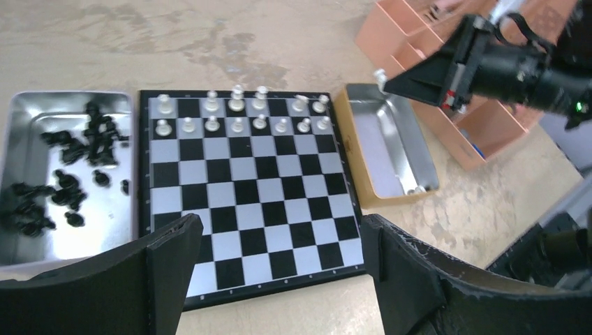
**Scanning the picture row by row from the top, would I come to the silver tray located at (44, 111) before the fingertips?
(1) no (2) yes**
(2) yes

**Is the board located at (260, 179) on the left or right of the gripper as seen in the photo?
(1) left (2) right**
(1) left

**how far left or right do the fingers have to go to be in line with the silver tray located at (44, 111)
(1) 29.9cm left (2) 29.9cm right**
(1) 29.9cm left

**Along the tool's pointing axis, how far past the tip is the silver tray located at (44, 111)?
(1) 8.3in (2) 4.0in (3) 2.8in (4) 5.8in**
(1) 8.3in

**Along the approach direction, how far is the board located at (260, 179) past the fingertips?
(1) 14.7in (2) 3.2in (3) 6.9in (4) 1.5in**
(3) 6.9in

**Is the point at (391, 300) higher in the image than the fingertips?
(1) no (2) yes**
(1) no

